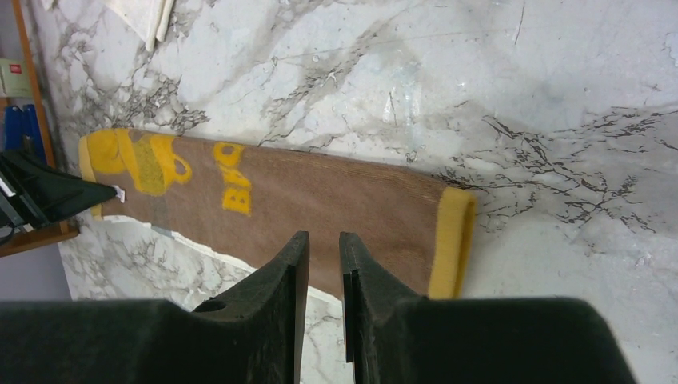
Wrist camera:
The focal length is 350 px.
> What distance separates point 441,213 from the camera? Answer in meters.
I'd say 0.212 meters.
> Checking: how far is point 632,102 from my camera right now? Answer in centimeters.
Estimated at 16.2 centimeters.
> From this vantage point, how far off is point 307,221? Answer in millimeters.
I'd estimate 287 millimeters.
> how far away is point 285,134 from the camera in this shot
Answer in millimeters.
Its depth is about 287 millimeters.
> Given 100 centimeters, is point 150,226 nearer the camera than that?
Yes.
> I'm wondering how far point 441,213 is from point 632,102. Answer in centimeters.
~10.6 centimeters
